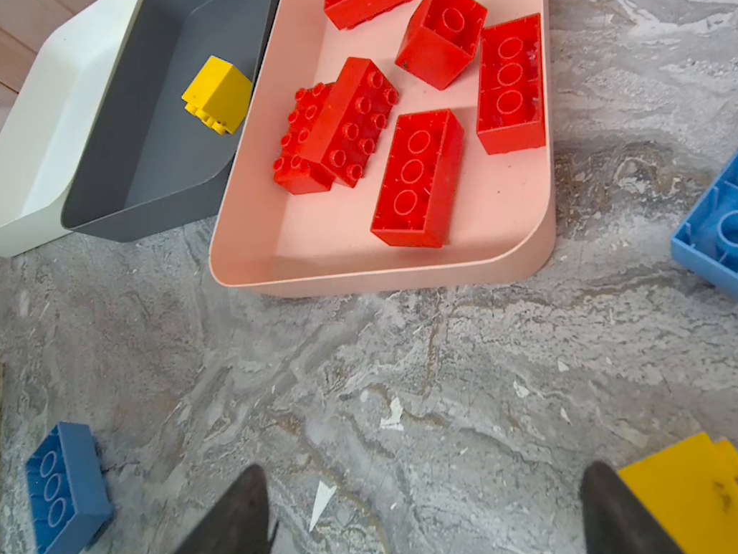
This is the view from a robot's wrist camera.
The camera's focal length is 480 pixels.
Input: Putting the yellow brick at x=220, y=91 into the spot the blue brick at x=72, y=509 currently occupies means moving it which way in the image, right or left?
Output: Left
Input: If this picture were rotated 180 degrees, would the yellow brick at x=220, y=91 end up to the right or left of the blue brick at x=72, y=509?
Output: Left
Input: Counting pixel rows from the top of the image, which of the blue brick at x=72, y=509 or the yellow brick at x=220, y=91 has the higher row index?
Output: The blue brick
